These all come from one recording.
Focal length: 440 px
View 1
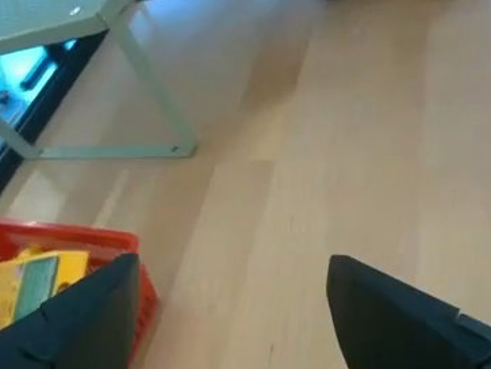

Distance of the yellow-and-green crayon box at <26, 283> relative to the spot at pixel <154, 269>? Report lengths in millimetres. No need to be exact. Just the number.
85
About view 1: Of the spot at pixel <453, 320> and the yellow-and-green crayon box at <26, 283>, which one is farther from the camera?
yellow-and-green crayon box at <26, 283>
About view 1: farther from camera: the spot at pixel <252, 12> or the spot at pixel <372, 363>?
spot at pixel <252, 12>
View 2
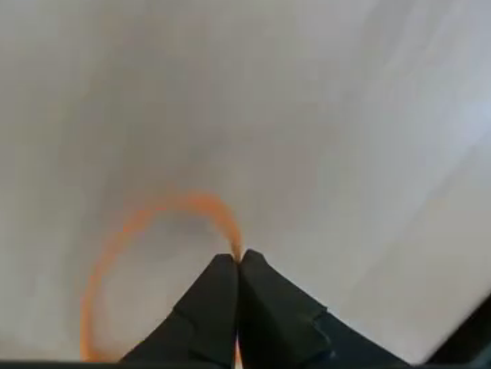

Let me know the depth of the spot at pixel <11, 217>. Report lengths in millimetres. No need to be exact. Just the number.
109
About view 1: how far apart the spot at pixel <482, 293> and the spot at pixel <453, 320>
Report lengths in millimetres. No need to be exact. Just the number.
167
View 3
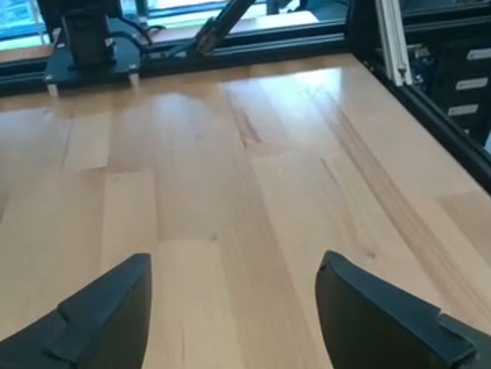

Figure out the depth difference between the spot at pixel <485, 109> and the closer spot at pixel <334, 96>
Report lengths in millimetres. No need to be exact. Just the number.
178
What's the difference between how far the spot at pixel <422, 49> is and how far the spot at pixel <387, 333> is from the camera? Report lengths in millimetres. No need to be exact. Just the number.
581
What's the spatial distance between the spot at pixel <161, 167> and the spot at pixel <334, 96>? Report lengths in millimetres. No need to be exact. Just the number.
233
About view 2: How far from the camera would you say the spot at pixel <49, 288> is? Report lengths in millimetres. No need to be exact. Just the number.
119
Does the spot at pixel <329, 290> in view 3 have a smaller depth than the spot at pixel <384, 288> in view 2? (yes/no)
Yes
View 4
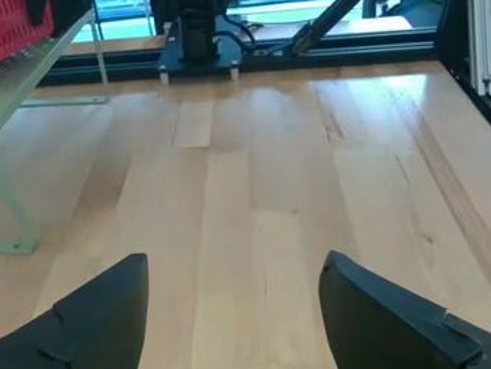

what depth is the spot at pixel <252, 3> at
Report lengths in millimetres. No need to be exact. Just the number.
919
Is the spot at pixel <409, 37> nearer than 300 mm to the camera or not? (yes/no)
No
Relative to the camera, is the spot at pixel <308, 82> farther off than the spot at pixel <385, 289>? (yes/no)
Yes
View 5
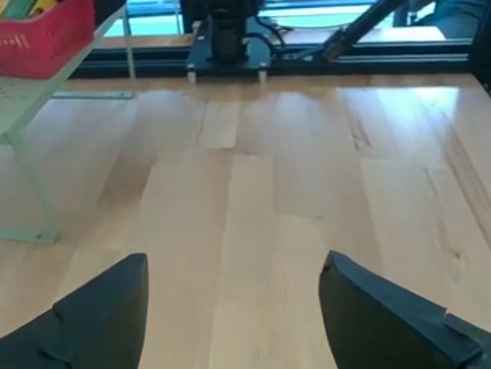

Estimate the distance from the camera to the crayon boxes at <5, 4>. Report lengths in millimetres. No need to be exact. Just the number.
382
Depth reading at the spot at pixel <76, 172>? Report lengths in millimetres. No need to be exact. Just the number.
504
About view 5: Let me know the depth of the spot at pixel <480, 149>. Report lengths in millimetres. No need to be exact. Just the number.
535
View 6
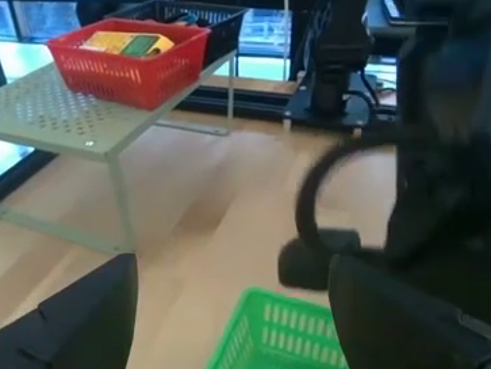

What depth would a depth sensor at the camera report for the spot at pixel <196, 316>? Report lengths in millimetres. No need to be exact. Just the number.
399
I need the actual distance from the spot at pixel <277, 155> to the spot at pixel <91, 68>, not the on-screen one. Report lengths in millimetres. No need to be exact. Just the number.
298
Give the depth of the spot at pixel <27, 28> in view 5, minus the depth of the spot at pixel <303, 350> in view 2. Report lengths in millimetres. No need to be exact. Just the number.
287
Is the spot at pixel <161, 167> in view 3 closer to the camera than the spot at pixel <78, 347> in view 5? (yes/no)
No
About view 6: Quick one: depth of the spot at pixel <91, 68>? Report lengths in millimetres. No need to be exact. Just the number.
446
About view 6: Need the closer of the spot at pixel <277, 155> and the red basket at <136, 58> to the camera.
red basket at <136, 58>
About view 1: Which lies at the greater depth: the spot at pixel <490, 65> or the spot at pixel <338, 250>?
spot at pixel <490, 65>
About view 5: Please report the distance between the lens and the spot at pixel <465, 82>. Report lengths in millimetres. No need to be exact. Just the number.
661
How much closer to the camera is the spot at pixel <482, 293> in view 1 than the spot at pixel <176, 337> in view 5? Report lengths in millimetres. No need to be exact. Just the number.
120
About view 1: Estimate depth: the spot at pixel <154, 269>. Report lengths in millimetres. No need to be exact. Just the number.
294
